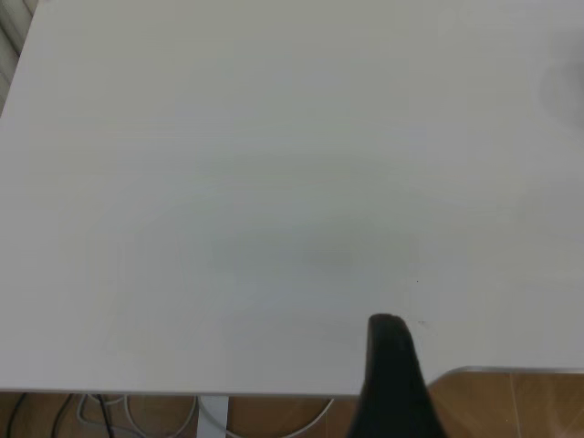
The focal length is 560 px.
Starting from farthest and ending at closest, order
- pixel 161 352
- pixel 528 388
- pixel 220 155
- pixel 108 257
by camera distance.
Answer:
pixel 528 388 > pixel 220 155 > pixel 108 257 > pixel 161 352

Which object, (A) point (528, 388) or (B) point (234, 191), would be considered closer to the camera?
(B) point (234, 191)

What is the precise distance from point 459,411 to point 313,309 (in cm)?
71.4

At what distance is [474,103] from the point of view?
1.913 ft

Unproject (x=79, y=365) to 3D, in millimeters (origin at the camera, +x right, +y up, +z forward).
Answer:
(-183, -117, 472)

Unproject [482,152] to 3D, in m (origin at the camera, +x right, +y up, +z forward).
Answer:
(0.182, 0.072, 0.557)

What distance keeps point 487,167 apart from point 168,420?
3.058 ft

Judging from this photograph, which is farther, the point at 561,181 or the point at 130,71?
the point at 130,71

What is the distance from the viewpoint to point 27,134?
0.576 metres

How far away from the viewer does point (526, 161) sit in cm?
55.1

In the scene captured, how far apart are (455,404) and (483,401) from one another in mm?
53

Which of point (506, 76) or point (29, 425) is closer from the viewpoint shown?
point (506, 76)

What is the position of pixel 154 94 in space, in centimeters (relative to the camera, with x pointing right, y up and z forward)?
(-15.2, 14.0, 59.7)

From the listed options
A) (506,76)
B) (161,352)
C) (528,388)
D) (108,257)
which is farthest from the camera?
(528,388)

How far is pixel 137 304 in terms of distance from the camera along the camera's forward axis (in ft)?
1.622

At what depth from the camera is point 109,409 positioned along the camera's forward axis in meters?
1.222

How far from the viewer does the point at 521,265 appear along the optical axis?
503 millimetres

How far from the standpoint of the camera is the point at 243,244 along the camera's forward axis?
51.8 centimetres

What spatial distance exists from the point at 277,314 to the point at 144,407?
33.71 inches

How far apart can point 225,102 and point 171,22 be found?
0.133 m

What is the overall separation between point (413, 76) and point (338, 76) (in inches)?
3.18

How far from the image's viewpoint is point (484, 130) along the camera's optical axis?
568mm

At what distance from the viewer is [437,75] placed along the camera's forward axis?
1.971ft
